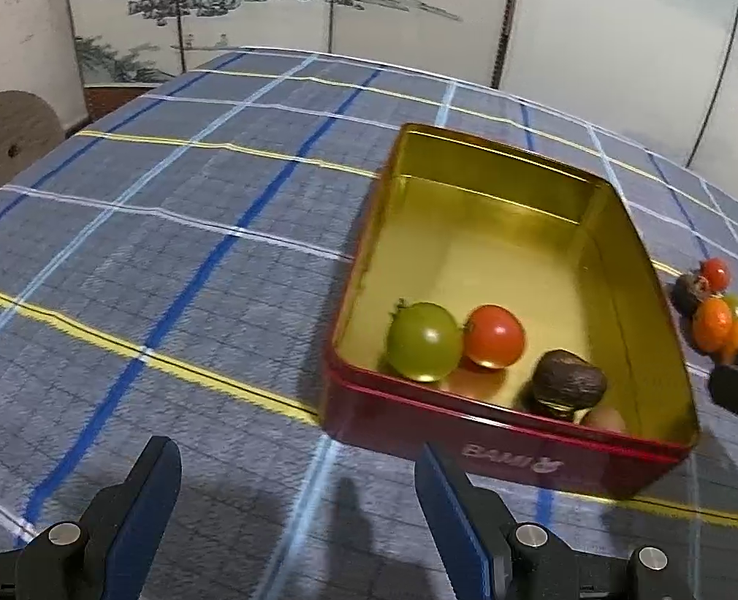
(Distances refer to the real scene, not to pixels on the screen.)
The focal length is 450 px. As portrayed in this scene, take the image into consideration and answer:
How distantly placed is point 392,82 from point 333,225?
34.4 cm

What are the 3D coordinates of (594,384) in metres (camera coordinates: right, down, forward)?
(0.110, 0.038, 0.195)

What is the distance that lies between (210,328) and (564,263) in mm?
244

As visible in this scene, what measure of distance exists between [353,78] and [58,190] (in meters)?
0.391

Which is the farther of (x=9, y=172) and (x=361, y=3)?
(x=9, y=172)

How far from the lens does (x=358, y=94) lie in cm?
49.2

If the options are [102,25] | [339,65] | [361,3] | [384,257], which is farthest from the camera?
[102,25]

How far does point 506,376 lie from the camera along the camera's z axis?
0.227 metres

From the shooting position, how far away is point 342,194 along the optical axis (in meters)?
0.327

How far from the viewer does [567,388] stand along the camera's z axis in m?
0.195

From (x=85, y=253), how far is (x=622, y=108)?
1.017 metres

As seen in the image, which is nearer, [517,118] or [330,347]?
[330,347]

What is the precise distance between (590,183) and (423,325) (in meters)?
0.222

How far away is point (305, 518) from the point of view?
161 millimetres

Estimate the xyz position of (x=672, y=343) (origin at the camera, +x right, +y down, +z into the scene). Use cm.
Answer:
(16.4, 2.0, 19.9)

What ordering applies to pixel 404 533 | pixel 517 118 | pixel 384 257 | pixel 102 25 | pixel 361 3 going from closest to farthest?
pixel 404 533 → pixel 384 257 → pixel 517 118 → pixel 361 3 → pixel 102 25

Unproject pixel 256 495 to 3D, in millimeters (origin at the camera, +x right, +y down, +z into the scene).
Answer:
(-44, 79, 165)

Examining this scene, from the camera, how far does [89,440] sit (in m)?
0.165

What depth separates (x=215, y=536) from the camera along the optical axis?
0.486ft

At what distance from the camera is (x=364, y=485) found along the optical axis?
0.578 ft

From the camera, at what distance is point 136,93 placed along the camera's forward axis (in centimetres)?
133.0

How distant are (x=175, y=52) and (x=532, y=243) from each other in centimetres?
137.0

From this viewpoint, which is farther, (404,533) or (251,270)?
(251,270)
